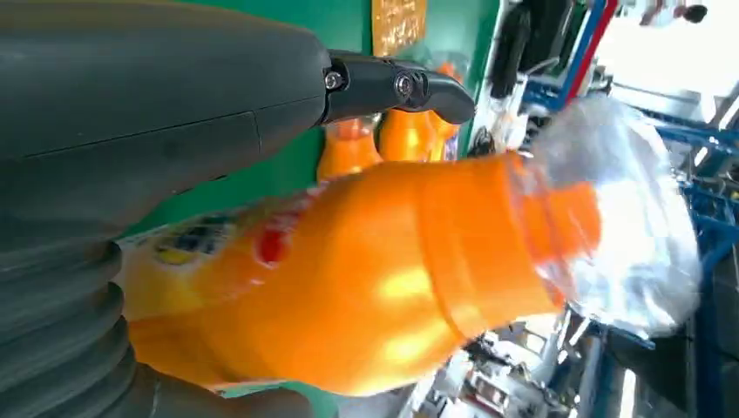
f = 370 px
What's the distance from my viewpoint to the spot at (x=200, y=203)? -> 309 mm
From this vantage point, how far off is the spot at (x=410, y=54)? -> 512 mm
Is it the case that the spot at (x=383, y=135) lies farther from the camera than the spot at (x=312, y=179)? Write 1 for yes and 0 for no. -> 1
